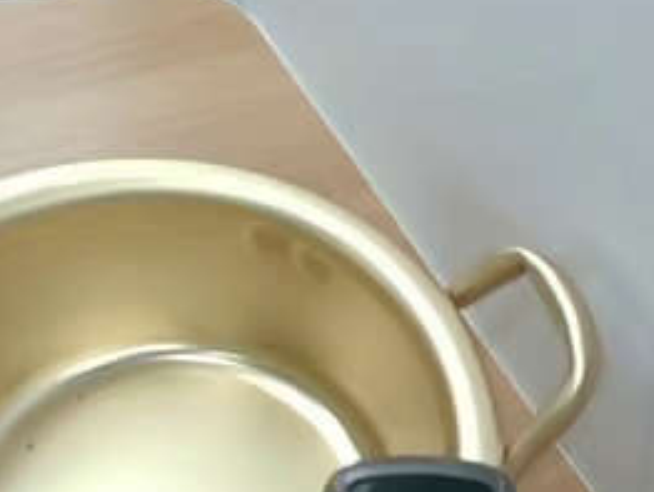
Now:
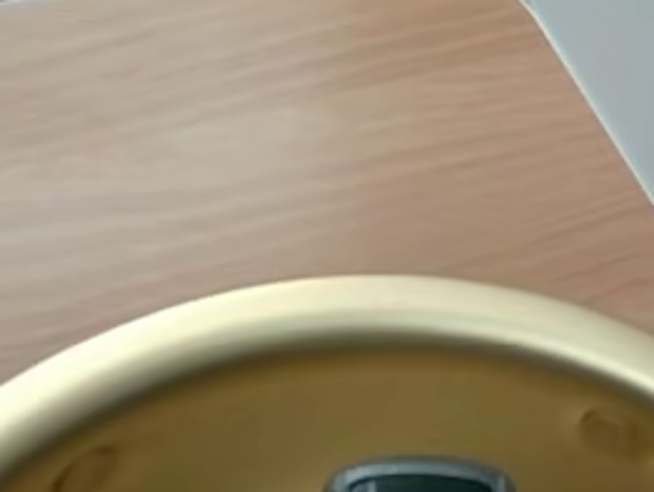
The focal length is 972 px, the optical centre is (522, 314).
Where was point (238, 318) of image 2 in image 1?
[42, 180]
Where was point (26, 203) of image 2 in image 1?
out of view
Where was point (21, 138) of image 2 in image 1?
out of view
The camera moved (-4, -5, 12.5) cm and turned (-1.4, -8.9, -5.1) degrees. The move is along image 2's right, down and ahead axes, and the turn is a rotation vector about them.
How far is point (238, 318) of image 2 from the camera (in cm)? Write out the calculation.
Same point in image 1: (42, 180)
Lens distortion: small
With the camera's turn undone = (42, 180) rotated by (1.4, 8.9, 5.1) degrees = (230, 131)
Shift in y = 131 − 318 = -187 px
Pixels from centre = 131 − 314 = -183 px
Depth = (focal length × move down − pixels from centre × move ahead) / shift = (972 × (-5) − (-183) × 12.5) / (-187) = (-4860 − (-2287.5)) / (-187) = -2572.5 / (-187) = 13.8 cm
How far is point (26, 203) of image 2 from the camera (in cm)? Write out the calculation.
Same point in image 1: out of view, so can't triangulate
Depth by eye ≈ 22.9 cm
